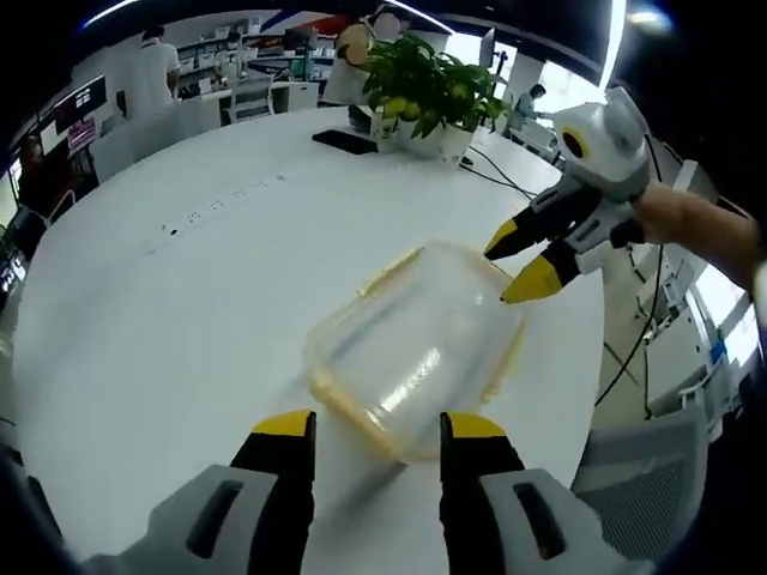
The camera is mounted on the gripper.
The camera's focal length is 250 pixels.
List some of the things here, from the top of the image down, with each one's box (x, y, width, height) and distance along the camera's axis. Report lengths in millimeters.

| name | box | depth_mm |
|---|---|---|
| white cabinet | [273, 81, 46, 32] | 2223 |
| black phone | [312, 129, 67, 26] | 523 |

